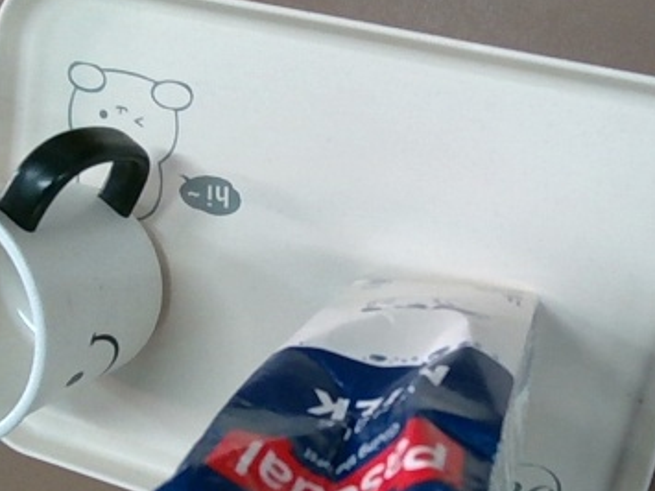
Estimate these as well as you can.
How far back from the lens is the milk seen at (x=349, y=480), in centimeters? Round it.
12cm.
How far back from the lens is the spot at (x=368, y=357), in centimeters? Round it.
16cm.
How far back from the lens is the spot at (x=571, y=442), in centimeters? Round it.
28cm.
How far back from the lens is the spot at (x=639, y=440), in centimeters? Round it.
27cm.
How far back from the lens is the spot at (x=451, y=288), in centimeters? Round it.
28cm.
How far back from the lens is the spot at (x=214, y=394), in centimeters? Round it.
32cm.
